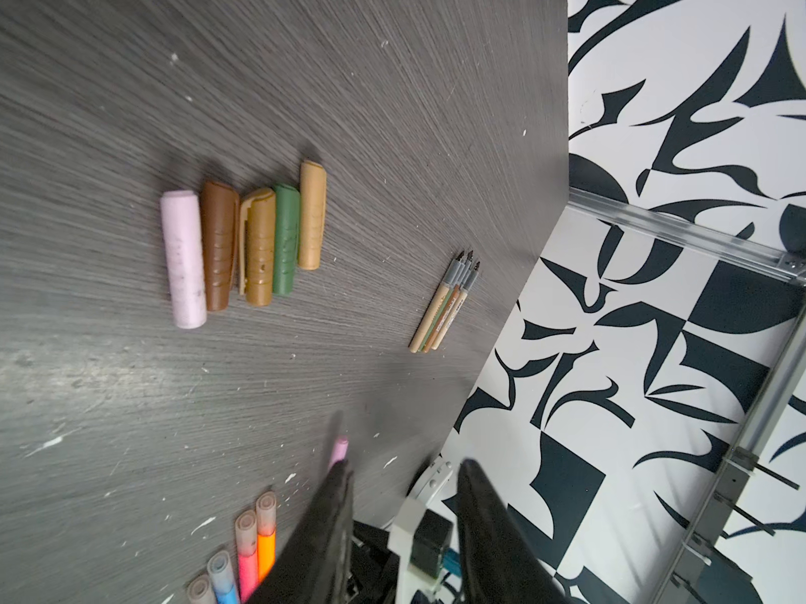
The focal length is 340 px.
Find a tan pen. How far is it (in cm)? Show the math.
Position in the image: (258, 206)
Edge pixels: (253, 305), (258, 189)
Size in pixels = √((258 − 253)² + (305 − 189)²) = 116 px
True size ≈ 5.7 cm
Depth = focal length × true size / size in pixels = 340 × 5.7 / 116 = 16.7 cm
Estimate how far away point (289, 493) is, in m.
0.31
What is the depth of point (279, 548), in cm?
34.1
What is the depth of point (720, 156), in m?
0.50
